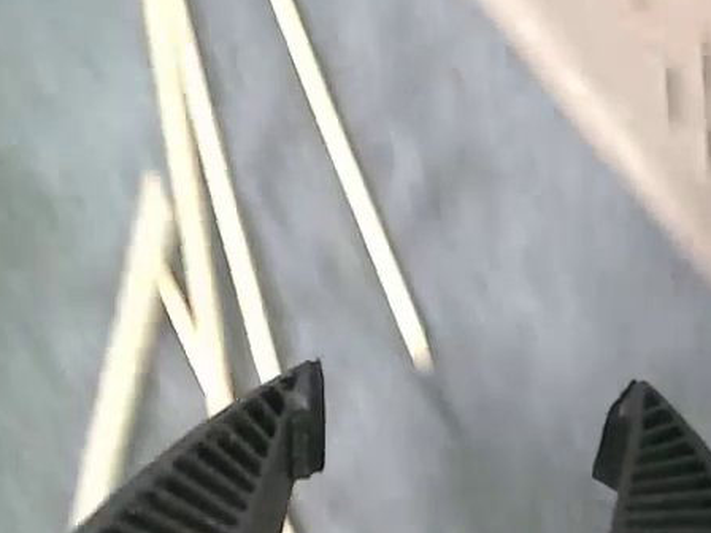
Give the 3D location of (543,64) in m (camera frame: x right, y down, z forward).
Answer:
(0.055, -0.059, 0.207)

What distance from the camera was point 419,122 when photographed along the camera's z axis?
0.203 metres

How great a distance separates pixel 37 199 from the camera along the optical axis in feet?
0.630

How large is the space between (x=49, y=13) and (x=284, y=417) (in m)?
0.145

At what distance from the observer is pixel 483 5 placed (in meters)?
0.209

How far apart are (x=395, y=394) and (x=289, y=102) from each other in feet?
0.282

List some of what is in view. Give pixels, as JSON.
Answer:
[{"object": "basket", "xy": [681, 65]}]

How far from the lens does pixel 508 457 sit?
199 mm

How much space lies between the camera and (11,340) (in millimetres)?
188

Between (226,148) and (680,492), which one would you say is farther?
(226,148)

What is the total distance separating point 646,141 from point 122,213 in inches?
5.76

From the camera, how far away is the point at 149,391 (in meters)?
0.190

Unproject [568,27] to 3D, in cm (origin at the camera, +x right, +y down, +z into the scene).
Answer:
(5.8, -6.5, 19.4)

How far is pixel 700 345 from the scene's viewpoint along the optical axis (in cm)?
20.8

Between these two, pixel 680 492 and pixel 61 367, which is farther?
pixel 61 367

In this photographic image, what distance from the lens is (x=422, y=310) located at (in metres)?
0.201

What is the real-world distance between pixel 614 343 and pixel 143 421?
0.133 meters

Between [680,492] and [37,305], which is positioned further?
[37,305]
